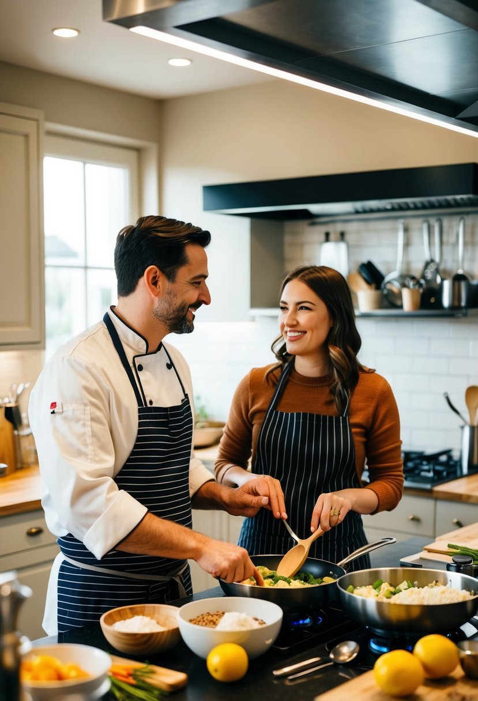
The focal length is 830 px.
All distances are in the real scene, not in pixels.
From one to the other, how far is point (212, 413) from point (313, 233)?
4.08ft

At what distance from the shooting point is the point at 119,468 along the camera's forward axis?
2068mm

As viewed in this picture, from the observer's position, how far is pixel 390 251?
427cm

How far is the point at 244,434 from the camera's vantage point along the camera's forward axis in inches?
107

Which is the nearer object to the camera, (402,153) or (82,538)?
(82,538)

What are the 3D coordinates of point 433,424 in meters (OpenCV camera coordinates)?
(0.98, 0.37, 4.17)

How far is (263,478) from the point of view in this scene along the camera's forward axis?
2.26 meters

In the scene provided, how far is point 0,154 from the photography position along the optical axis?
3707 mm

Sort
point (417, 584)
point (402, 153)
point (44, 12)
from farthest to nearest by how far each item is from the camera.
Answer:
point (402, 153) > point (44, 12) > point (417, 584)

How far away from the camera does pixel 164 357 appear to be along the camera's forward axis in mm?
2283

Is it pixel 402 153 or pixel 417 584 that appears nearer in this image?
pixel 417 584

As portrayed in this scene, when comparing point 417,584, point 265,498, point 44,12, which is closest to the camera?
point 417,584

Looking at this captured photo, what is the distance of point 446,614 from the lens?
1.64 metres

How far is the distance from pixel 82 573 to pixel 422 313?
2249mm

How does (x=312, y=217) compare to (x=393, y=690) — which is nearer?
(x=393, y=690)

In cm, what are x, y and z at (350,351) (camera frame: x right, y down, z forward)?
(36, 0, 264)

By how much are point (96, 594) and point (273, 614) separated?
584 mm

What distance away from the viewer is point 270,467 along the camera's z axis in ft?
8.59

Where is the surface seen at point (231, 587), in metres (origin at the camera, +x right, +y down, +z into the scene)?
(-0.02, 0.52, 1.83)

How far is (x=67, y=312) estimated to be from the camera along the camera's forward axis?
4625 mm

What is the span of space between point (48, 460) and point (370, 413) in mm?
1070

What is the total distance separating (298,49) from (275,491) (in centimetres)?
114

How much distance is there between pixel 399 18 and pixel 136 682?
1258 millimetres
